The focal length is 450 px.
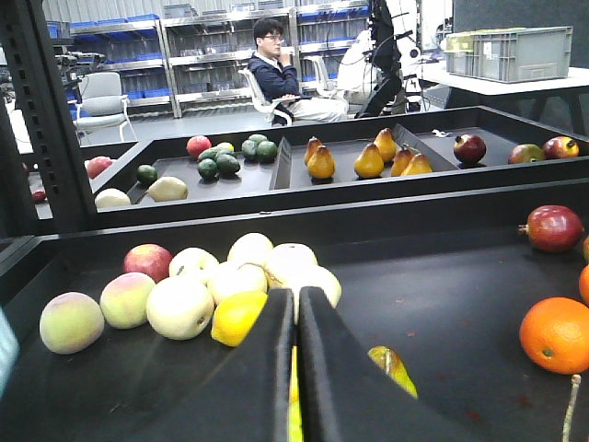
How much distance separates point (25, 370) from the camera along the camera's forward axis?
58.4 cm

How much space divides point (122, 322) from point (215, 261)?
0.155 m

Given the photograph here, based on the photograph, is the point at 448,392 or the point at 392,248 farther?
the point at 392,248

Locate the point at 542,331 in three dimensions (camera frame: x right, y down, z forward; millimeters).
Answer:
(259, 127, 475)

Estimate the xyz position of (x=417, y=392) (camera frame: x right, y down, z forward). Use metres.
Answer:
(0.131, 0.194, 0.481)

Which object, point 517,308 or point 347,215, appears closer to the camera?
point 517,308

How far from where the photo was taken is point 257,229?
32.35 inches

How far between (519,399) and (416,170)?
61.3 centimetres

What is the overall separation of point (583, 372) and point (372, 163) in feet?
2.430

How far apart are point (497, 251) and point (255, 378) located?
2.499ft

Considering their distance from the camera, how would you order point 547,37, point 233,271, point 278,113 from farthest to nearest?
point 278,113 → point 547,37 → point 233,271

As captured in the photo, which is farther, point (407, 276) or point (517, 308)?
point (407, 276)

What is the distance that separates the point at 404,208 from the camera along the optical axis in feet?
2.695

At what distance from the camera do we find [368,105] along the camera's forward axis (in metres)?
2.548

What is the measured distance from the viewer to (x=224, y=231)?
2.687 feet

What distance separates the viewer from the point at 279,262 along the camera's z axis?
65.6cm

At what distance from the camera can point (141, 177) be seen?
1.283m

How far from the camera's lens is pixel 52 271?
78.9 centimetres

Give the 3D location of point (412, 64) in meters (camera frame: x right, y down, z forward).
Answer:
(0.604, -0.716, 2.289)

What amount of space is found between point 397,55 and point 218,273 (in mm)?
1991

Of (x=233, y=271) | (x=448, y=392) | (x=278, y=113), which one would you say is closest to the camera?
(x=448, y=392)

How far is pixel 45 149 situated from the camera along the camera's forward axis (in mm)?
793

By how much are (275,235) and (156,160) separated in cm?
87.3
